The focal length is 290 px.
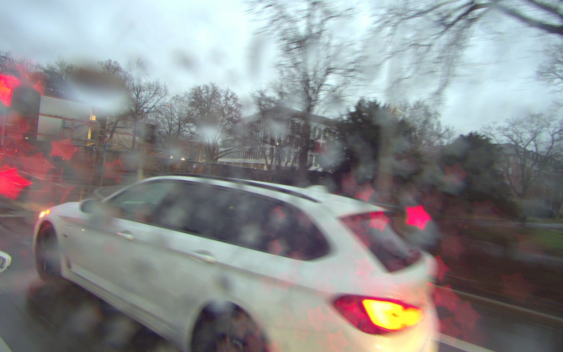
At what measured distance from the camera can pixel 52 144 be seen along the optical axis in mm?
37159

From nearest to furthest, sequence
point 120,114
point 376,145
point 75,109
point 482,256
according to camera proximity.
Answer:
point 482,256, point 376,145, point 120,114, point 75,109

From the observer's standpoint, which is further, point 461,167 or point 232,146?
point 232,146

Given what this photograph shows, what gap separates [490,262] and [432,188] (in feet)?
69.7

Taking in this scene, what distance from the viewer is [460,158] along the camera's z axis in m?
37.3

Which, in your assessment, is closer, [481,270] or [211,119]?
[481,270]

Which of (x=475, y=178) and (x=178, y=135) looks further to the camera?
(x=178, y=135)

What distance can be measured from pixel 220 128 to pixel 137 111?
114 feet

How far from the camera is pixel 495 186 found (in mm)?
34731

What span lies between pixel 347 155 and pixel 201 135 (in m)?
19.2

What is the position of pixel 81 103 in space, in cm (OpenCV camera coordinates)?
(-3103, -1198, 4460)

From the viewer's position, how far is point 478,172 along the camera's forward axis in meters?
33.8

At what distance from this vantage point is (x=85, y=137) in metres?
45.2

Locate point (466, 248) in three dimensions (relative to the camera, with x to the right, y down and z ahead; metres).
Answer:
(3.45, 1.16, 5.43)

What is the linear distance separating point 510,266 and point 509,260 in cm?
151

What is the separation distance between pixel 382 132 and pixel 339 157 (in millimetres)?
4452

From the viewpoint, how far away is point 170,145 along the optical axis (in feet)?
234

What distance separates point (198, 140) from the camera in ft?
125

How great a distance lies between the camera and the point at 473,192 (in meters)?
33.0

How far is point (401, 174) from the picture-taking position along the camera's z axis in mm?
22081

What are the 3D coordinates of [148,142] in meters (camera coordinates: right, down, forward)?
(-5.35, -1.60, 11.52)

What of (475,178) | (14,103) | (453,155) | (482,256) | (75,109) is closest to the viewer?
(482,256)

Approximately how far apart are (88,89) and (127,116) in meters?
42.2
